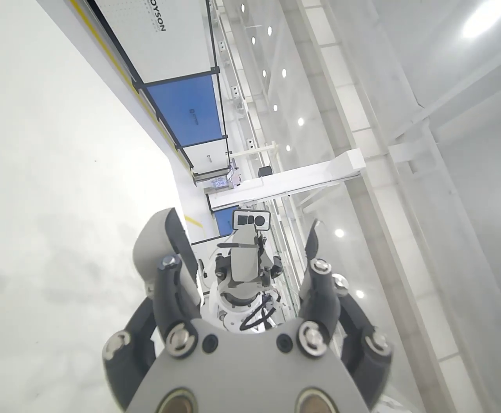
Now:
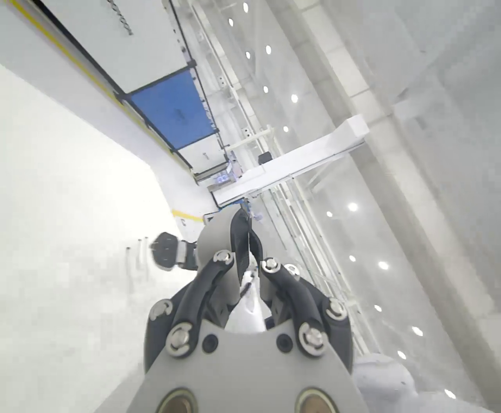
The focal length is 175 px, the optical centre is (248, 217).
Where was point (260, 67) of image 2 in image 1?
[274, 86]
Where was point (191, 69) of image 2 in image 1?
[213, 75]
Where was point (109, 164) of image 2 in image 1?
[143, 154]
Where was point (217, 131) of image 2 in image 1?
[225, 137]
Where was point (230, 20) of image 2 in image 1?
[253, 38]
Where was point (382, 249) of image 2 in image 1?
[361, 277]
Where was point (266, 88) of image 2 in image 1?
[276, 106]
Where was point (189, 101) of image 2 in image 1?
[204, 104]
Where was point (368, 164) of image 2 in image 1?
[359, 195]
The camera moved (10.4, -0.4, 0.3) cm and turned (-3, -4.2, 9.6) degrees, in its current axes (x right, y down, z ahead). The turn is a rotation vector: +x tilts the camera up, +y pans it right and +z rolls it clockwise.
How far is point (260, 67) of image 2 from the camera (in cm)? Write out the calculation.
In image 1: (274, 86)
Lens distortion: small
With the camera's turn undone = (274, 86) rotated by (3, 4.2, -9.6) degrees = (264, 66)
Parallax in x = 264 − 260 = 4 px, too small to triangulate
Depth ≈ 483.6 cm
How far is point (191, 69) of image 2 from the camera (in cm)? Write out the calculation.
In image 1: (213, 75)
Lens distortion: small
With the camera's turn undone = (213, 75) rotated by (3, 4.2, -9.6) degrees = (200, 69)
Parallax in x = 200 − 191 = 9 px, too small to triangulate
Depth ≈ 194.3 cm
